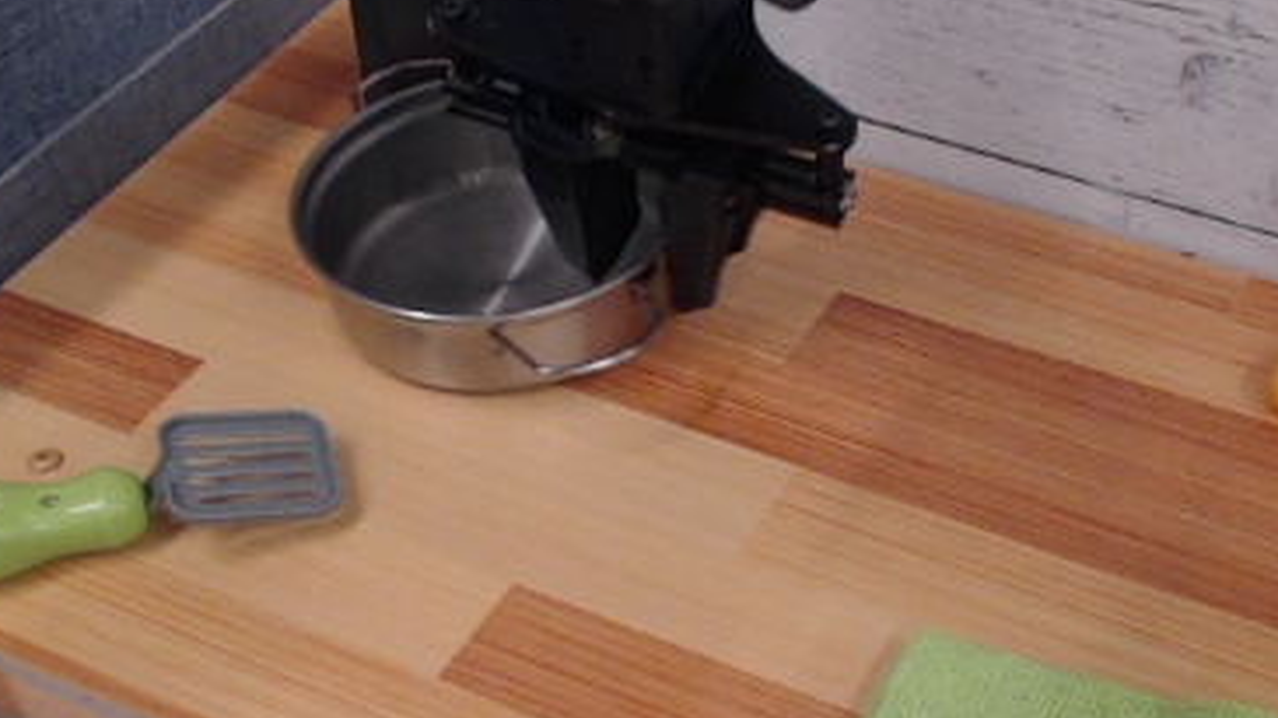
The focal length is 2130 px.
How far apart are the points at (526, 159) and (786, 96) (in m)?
0.07
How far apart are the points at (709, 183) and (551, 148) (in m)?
0.04
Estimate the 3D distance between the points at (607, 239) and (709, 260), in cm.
4.1
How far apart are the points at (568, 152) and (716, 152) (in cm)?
3.5
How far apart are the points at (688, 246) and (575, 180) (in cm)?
3.0
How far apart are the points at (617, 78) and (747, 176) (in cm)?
3.9
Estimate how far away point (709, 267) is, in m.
0.49
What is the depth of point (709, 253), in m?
0.49
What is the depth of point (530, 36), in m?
0.48
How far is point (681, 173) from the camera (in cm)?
47.8
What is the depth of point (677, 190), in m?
0.47
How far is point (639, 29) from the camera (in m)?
0.44
